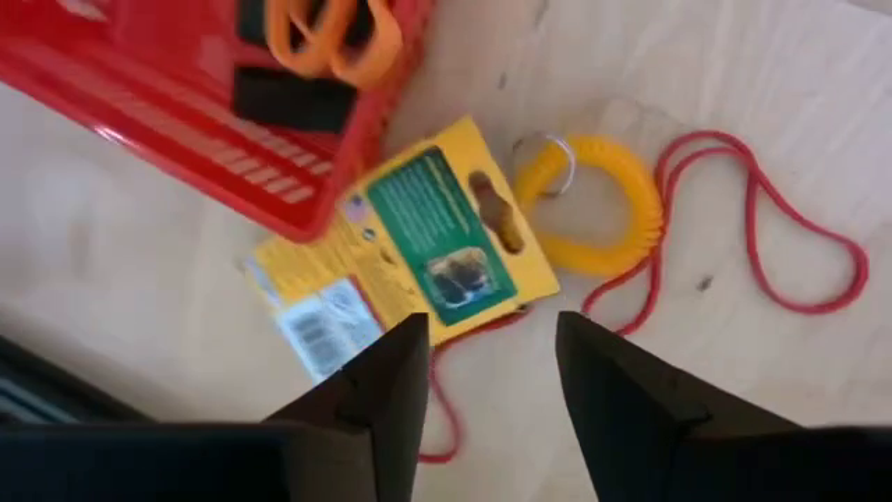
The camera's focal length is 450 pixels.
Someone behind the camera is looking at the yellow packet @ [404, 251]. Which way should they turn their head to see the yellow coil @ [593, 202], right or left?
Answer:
Right.
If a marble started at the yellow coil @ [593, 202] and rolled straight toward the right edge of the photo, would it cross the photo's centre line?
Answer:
No.
